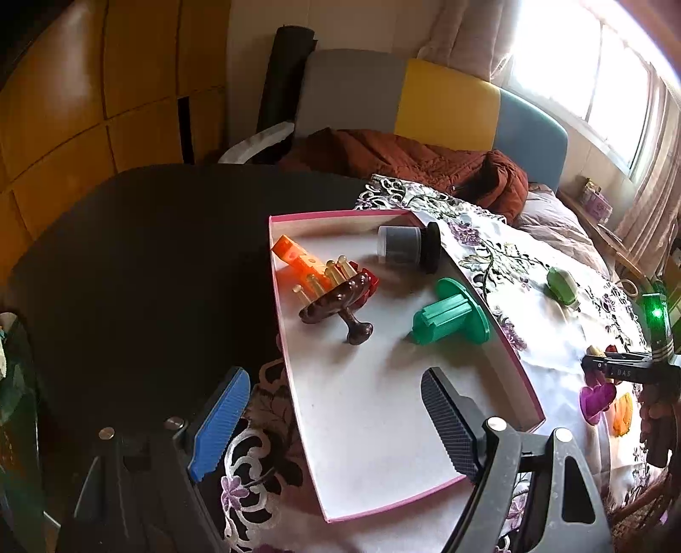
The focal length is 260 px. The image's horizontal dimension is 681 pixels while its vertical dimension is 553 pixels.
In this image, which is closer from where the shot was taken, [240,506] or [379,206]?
[240,506]

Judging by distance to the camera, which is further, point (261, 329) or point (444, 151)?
point (444, 151)

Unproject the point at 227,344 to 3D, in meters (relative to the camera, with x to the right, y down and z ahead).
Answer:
(-0.093, 0.041, 0.211)

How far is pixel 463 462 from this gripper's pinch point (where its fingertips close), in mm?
80

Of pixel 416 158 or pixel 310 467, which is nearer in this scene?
pixel 310 467

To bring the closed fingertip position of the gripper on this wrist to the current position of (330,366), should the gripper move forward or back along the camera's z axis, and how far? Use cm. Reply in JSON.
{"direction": "forward", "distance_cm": 7.5}

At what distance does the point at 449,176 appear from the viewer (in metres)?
0.620

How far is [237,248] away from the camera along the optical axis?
0.972 feet

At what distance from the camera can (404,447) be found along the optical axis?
0.539 ft

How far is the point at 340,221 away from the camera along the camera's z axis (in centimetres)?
31.6

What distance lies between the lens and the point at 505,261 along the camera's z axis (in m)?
0.346

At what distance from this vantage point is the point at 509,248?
0.382 meters

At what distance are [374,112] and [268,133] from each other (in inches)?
15.35

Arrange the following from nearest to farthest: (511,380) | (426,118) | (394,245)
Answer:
(511,380) < (394,245) < (426,118)

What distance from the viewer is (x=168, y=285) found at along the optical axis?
0.248m

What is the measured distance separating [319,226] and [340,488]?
0.902 feet

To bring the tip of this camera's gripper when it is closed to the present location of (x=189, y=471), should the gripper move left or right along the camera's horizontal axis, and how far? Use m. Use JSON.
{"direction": "left", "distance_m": 0.040}

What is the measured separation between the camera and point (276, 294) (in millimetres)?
212

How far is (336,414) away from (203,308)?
0.160 metres

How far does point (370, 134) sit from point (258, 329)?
76.2 centimetres

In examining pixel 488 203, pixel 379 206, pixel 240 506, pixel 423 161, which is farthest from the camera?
pixel 423 161

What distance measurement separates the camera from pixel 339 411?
180mm

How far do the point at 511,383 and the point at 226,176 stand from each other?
1.788ft

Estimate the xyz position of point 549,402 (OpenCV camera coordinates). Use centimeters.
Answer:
(22.7, 11.1, 19.2)

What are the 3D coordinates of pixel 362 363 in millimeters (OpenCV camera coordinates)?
(22, 54, 209)

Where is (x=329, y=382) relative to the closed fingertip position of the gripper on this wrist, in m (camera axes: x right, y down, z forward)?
(-0.004, 0.031, 0.065)

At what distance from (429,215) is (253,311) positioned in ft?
1.051
